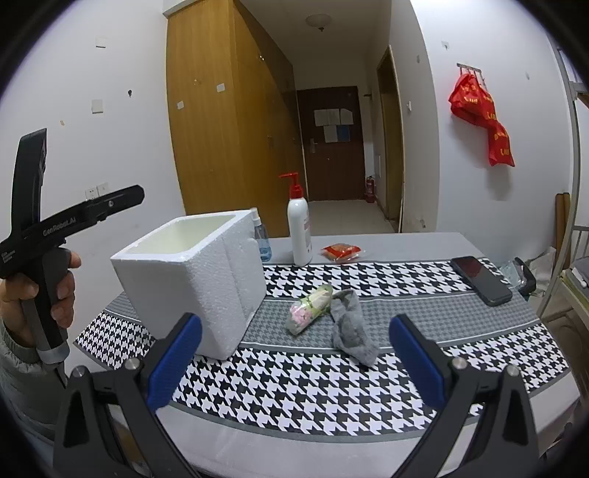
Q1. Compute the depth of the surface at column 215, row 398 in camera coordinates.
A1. The surface at column 215, row 398 has a depth from the camera of 22.4 cm.

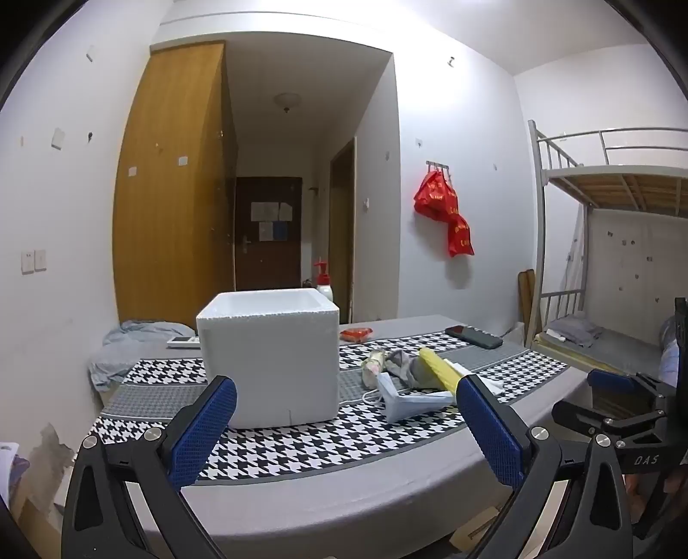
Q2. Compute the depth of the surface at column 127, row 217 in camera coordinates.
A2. The surface at column 127, row 217 has a depth from the camera of 115.3 cm.

